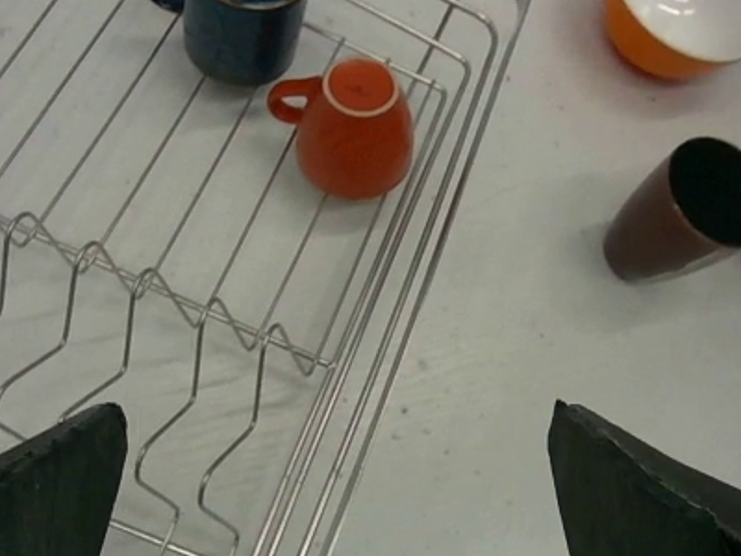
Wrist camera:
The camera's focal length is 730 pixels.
Q: Suppose the orange mug seen at (x=352, y=123) leans over sideways onto the brown mug seen at (x=703, y=206). Which side of the orange mug seen at (x=352, y=123) should be propped, right or left, camera's view?
A: right
Q: If someone said the brown mug seen at (x=703, y=206) is to the right of the orange mug seen at (x=352, y=123) in this photo, would they be right?
A: yes
